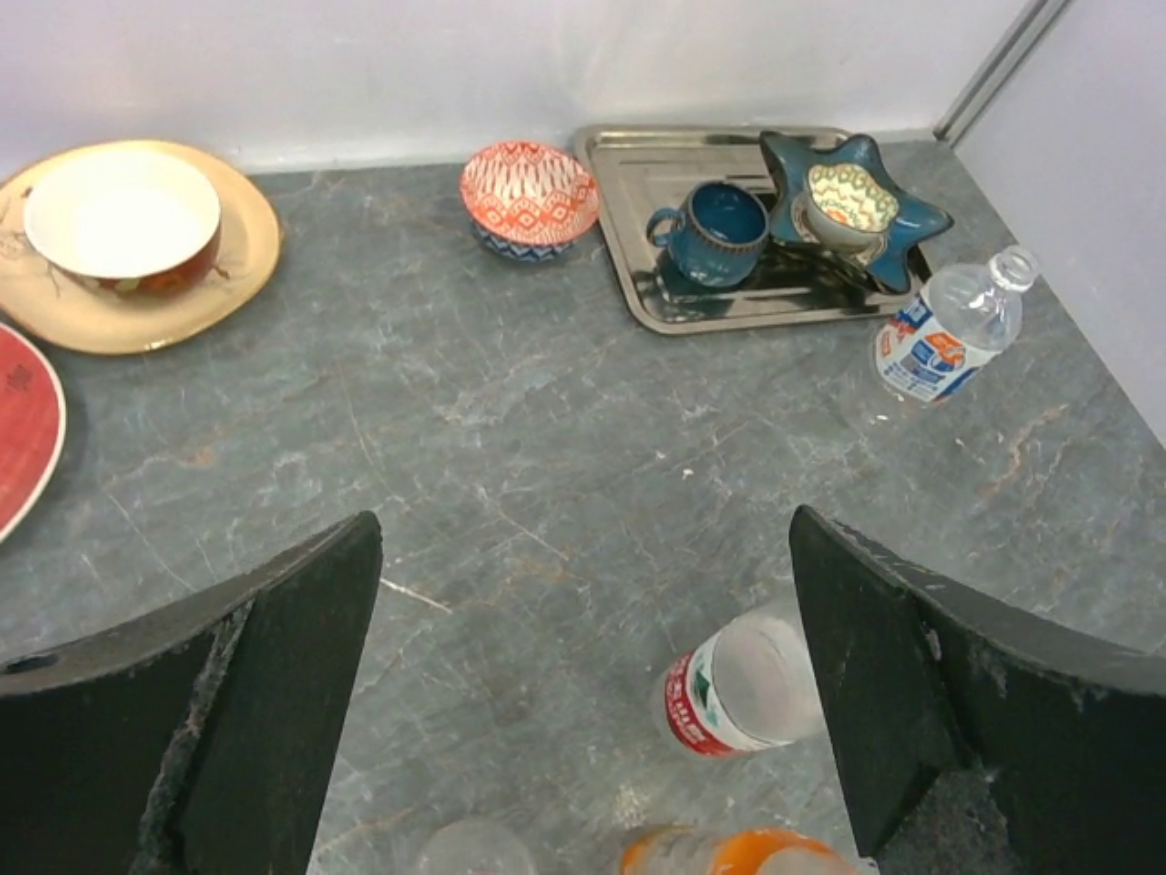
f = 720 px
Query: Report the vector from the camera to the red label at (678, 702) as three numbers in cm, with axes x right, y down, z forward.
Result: 4.8, 15.0, 40.7
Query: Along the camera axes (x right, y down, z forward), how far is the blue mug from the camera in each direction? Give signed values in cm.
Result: 10.2, -16.7, 60.0
